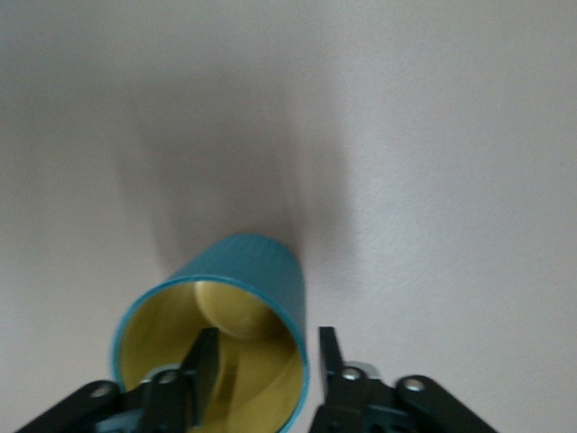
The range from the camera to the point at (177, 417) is 89 millimetres.
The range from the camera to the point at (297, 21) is 208 millimetres.
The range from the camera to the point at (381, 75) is 210 millimetres.
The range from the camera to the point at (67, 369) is 252 millimetres.
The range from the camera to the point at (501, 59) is 205 millimetres.
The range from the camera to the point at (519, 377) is 233 millimetres.
